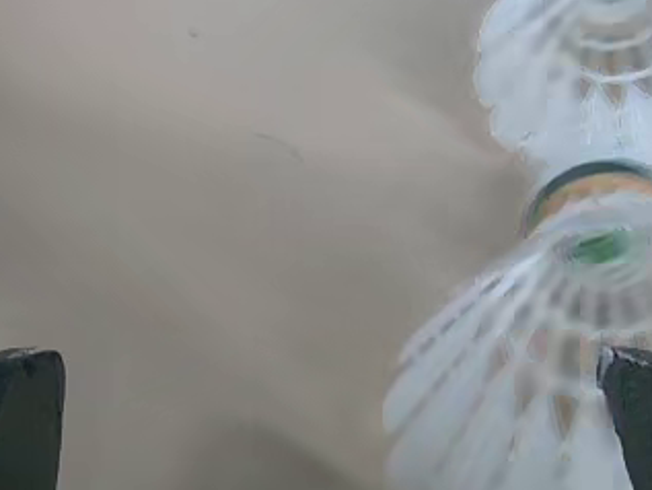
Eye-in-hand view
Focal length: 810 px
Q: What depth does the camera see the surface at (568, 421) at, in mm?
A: Close to 129 mm.
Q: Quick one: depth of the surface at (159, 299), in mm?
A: Somewhere near 144 mm.
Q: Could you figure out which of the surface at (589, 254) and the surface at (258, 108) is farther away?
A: The surface at (258, 108) is the more distant one.
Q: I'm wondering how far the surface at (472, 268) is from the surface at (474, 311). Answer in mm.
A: Somewhere around 24 mm.
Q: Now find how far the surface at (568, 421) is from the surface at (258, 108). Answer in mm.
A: approx 104 mm
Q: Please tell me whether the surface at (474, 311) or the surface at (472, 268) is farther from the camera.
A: I think the surface at (472, 268).
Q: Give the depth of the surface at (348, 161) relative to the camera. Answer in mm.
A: About 182 mm from the camera.
